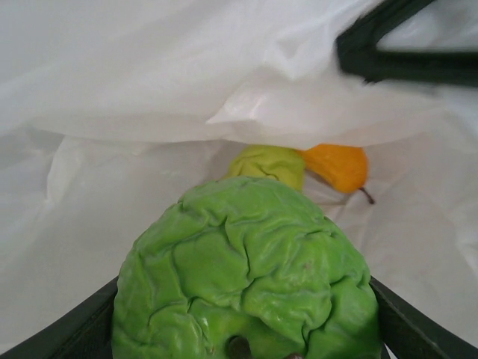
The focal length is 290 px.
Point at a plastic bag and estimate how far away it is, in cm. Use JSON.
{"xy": [95, 176], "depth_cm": 24.4}
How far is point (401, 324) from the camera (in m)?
0.061
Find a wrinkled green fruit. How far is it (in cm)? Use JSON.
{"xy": [244, 259], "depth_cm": 6.9}
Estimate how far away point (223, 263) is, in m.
0.069
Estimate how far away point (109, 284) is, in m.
0.079
